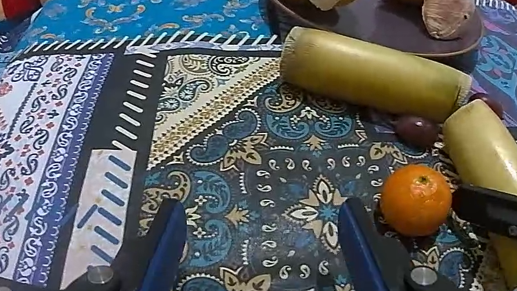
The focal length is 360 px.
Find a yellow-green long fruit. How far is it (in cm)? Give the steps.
Position in the image: (341, 67)
Edges: (366, 105), (382, 46)
Span in pixels = sqrt((382 - 366)^2 + (105 - 46)^2) = 61 px
Actual span: about 3.5 cm
Depth = focal length * actual span / span in pixels = 360 * 3.5 / 61 = 20.7 cm
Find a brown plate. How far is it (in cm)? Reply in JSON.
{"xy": [376, 18], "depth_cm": 27.3}
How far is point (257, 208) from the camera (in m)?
0.159
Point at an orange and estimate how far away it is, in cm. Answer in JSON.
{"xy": [415, 204], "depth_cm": 13.8}
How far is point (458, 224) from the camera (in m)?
0.153
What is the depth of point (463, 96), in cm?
18.1
